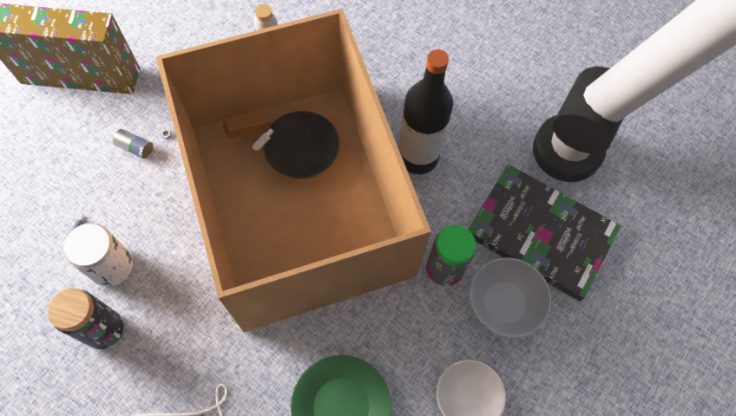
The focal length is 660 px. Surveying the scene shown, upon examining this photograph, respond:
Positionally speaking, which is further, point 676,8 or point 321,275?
point 676,8

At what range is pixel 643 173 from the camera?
3.914 feet

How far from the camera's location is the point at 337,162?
118.5 centimetres

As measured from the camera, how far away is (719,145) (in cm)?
121.9

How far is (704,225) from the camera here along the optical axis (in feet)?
3.79

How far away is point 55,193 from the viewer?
1153mm

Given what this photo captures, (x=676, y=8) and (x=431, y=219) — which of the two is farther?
(x=676, y=8)

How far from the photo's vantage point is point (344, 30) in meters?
1.05

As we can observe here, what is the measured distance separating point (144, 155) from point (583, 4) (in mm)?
911

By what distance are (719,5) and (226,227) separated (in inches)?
31.35

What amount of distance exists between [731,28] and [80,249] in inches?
36.72

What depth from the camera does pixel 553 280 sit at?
1.09 metres

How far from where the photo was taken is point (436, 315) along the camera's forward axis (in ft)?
3.56

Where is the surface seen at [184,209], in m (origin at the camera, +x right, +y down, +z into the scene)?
(-0.320, 0.002, 1.147)

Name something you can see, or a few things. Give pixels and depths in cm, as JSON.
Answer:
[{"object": "bowl", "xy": [470, 390], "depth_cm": 103.6}, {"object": "can", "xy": [98, 255], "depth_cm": 99.7}, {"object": "jar", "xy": [85, 318], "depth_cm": 92.6}, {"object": "battery", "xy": [133, 143], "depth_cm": 115.7}]

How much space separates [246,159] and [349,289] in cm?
32.2

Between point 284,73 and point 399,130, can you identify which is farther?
point 399,130

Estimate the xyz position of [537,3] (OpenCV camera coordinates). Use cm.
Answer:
(34.5, -41.7, 133.6)
